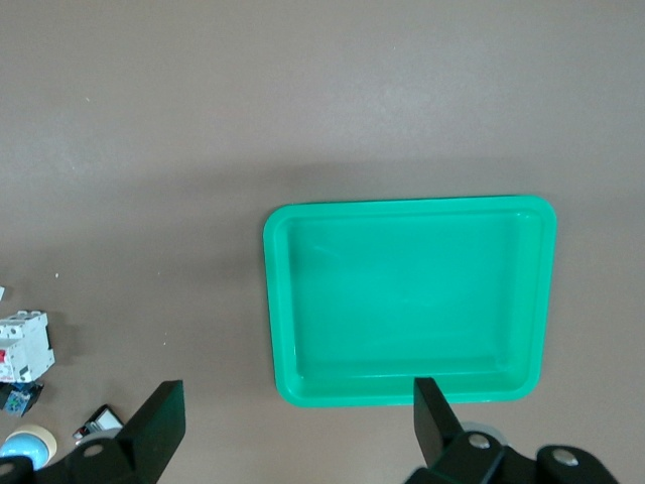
For the next grasp on the green tray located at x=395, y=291, shift left or shift right? Right.
From where this photo was taken, how far away is the green tray? 19 inches.
